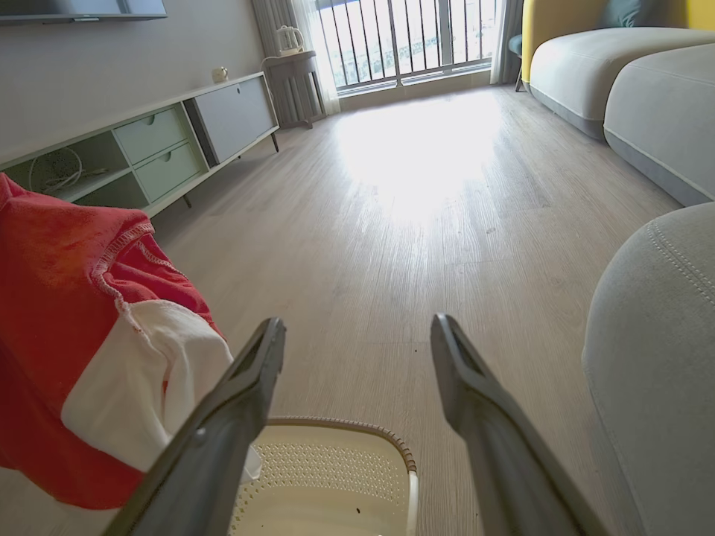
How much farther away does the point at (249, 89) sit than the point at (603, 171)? 0.84 m
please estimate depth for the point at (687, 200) 0.89 m
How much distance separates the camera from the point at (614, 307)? 0.42 m
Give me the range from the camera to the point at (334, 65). 3.20 m
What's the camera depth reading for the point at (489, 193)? 1.28 m
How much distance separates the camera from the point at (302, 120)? 2.91 m
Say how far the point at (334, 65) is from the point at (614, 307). 3.37 m
